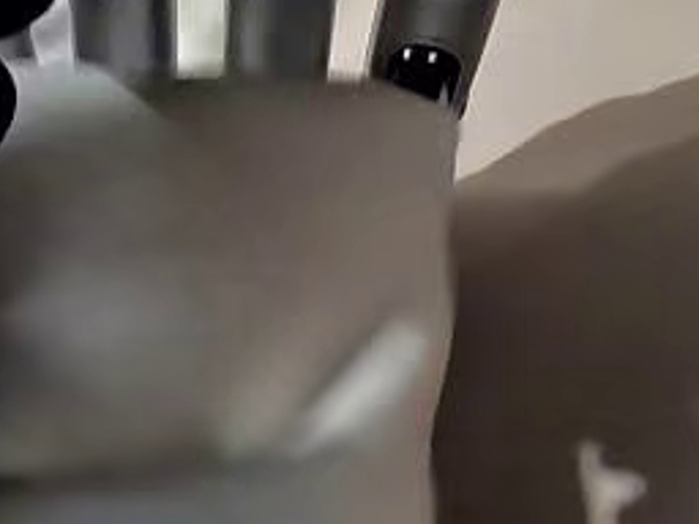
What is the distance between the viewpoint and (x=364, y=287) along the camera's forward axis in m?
0.105

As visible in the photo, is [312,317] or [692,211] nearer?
[312,317]

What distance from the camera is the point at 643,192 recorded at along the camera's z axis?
0.595ft

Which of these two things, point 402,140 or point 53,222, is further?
point 402,140

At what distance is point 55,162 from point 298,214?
3.0cm

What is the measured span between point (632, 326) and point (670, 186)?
0.030 metres

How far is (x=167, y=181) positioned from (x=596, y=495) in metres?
0.104

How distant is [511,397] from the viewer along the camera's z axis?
0.562ft

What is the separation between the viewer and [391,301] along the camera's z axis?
0.350 feet

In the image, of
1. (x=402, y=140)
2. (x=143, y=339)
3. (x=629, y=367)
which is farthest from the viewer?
(x=629, y=367)

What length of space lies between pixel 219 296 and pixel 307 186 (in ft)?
0.061

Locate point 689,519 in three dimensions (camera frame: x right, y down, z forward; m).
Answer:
(0.056, 0.044, 0.152)

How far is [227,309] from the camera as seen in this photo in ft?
0.313

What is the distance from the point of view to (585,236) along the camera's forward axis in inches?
7.15

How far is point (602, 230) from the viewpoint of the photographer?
0.181 meters

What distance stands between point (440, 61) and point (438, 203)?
0.075 feet

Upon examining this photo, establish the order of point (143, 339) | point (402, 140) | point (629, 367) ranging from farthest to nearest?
point (629, 367)
point (402, 140)
point (143, 339)

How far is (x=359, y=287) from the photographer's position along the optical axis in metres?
0.105

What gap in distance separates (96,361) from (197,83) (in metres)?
0.037

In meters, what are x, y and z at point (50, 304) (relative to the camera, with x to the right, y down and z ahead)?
(-0.034, 0.005, 0.089)

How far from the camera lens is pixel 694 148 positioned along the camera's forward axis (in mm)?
182

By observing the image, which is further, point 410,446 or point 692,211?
point 692,211

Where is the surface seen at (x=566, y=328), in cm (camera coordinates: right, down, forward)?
(4.1, 1.3, 17.4)
